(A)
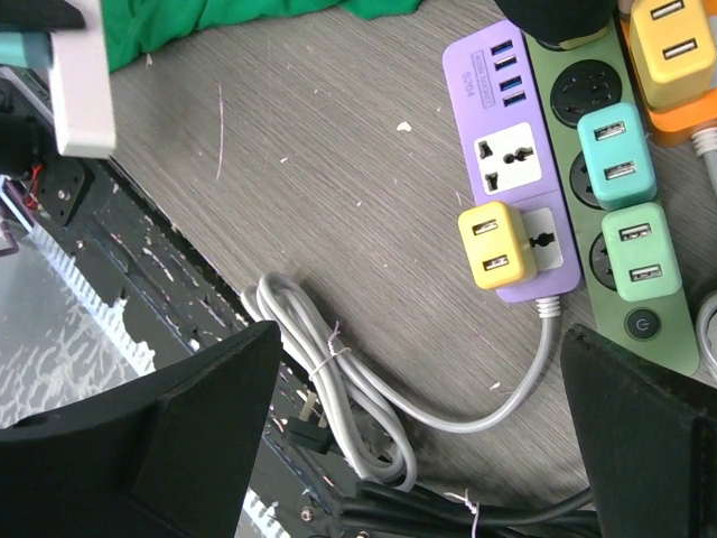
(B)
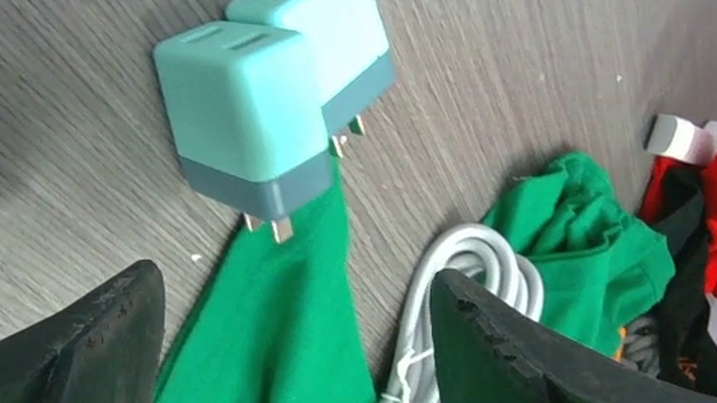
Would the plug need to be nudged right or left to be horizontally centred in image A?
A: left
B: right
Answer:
A
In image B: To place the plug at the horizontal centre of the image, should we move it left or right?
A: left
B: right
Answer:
B
